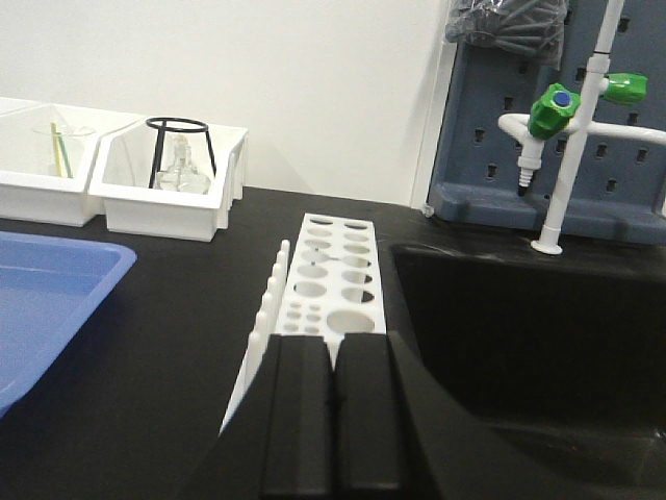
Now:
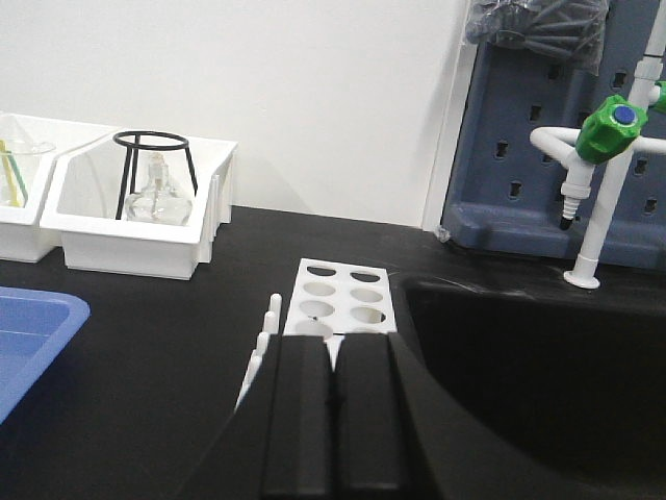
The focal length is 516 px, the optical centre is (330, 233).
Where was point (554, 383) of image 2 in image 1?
[521, 335]
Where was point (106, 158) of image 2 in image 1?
[137, 142]
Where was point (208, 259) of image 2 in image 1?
[225, 226]
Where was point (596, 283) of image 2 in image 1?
[559, 250]
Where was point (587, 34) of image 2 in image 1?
[548, 35]
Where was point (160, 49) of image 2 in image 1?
[181, 48]
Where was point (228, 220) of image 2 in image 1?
[240, 197]
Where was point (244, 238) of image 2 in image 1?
[254, 211]
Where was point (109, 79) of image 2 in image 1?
[136, 74]
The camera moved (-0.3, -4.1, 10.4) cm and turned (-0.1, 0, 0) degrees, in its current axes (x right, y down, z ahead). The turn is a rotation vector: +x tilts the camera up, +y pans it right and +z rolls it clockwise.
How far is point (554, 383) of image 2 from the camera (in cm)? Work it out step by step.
Same point in image 1: (521, 335)
Lens distortion: small
Corrected for the turn = (521, 335) rotated by (0.1, 0, 0) degrees = (521, 334)
Disparity in y = 334 − 383 = -49 px
Pixels from centre = 334 − 233 = 101 px
Depth = (focal length × move down − pixels from centre × move ahead) / disparity = (516 × (-4.1) − 101 × 10.4) / (-49) = (-2115.6 − 1050.4) / (-49) = -3166 / (-49) = 64.6 cm
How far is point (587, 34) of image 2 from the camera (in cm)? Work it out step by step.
Same point in image 1: (548, 35)
Lens distortion: small
Corrected for the turn = (548, 35) rotated by (0.1, 0, 0) degrees = (548, 34)
Disparity in x = 548 − 587 = -39 px
Pixels from centre = 548 − 330 = 218 px
Depth = (focal length × move right − pixels from centre × move ahead) / disparity = (516 × (-0.3) − 218 × 10.4) / (-39) = (-154.8 − 2267.2) / (-39) = -2422 / (-39) = 62.1 cm
